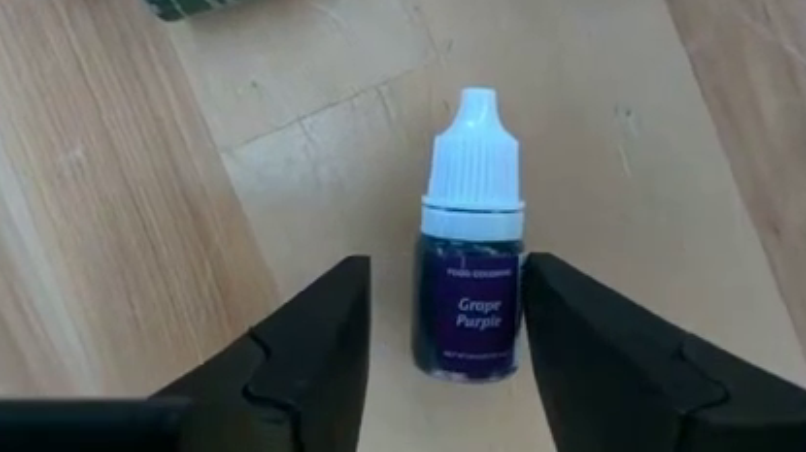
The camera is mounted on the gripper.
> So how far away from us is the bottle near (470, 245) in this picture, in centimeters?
10.1 centimeters
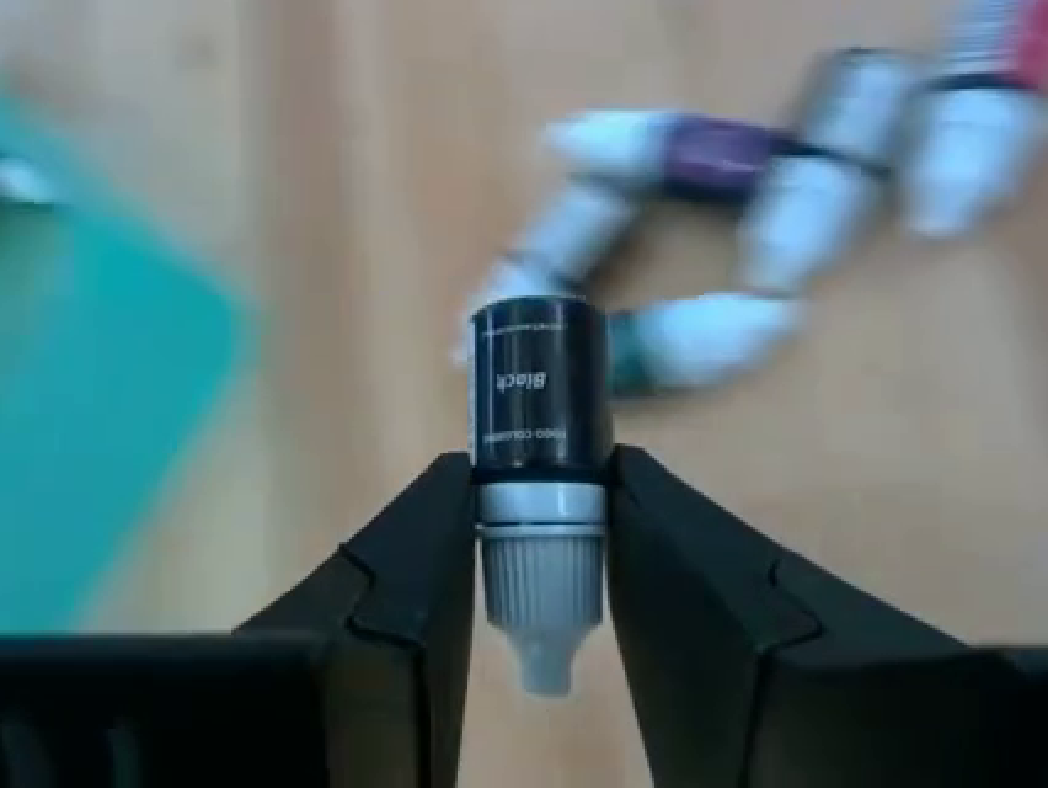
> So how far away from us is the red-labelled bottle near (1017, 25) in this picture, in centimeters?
13.9 centimeters
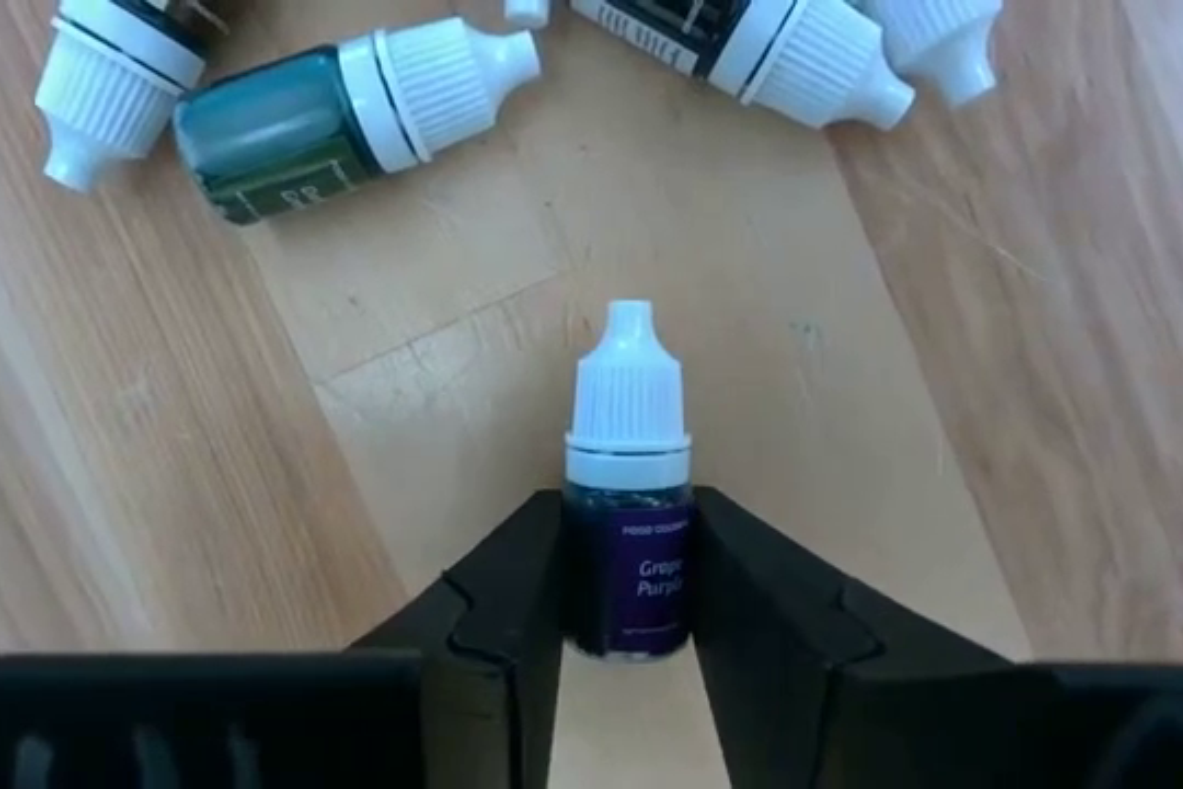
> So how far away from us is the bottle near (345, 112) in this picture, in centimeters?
9.1 centimeters
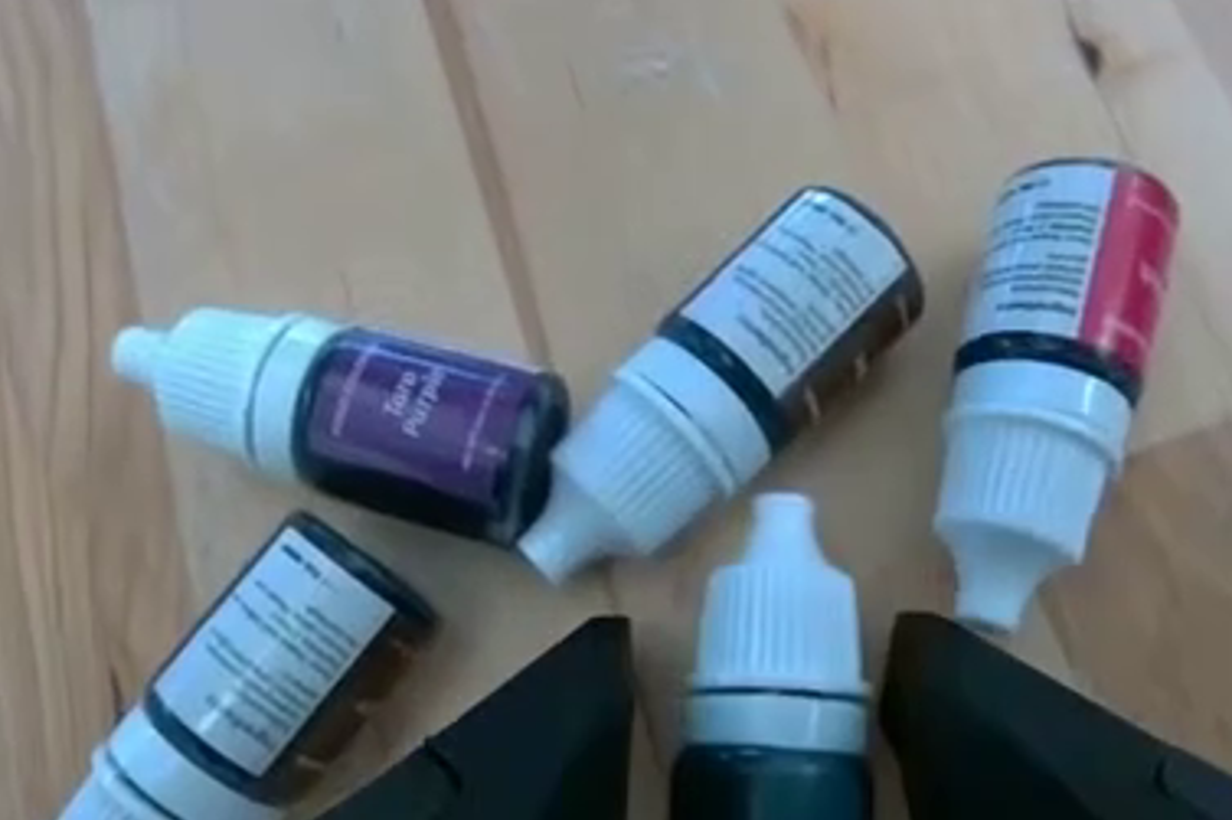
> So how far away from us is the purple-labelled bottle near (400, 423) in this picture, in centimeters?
10.0 centimeters
